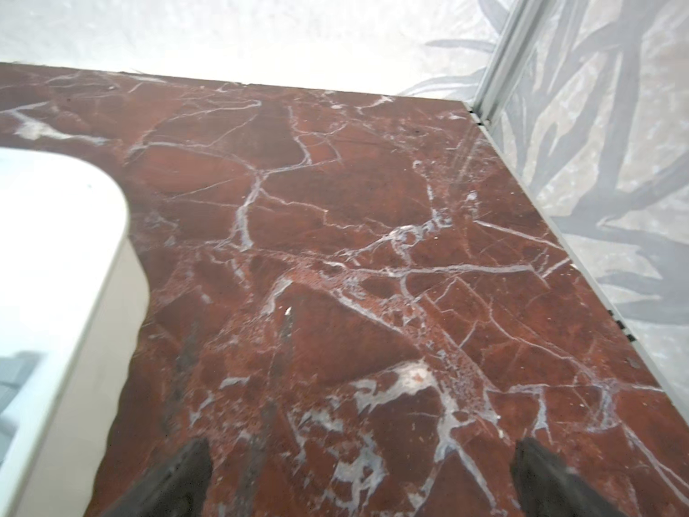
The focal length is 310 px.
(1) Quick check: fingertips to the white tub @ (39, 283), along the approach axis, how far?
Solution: 3.6 inches.
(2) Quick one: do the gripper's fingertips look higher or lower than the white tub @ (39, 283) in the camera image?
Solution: Lower.
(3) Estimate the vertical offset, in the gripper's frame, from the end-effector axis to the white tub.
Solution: Up by 0.3 inches.
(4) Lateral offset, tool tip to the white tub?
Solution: Left by 6.9 inches.
